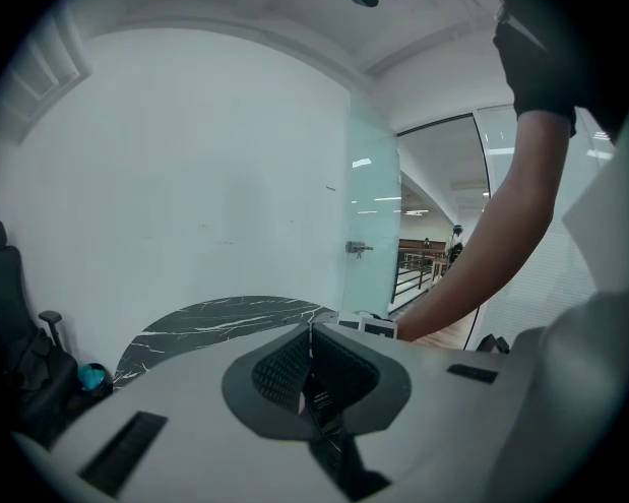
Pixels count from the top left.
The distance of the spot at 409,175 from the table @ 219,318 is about 2.87 m.
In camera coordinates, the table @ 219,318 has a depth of 0.51 m.
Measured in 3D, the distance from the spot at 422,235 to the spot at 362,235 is 4.35 m.
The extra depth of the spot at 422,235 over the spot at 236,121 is 3.70 m.
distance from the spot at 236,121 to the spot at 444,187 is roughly 4.15 m
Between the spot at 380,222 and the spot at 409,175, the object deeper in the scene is the spot at 409,175.
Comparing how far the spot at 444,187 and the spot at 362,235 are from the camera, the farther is the spot at 444,187.
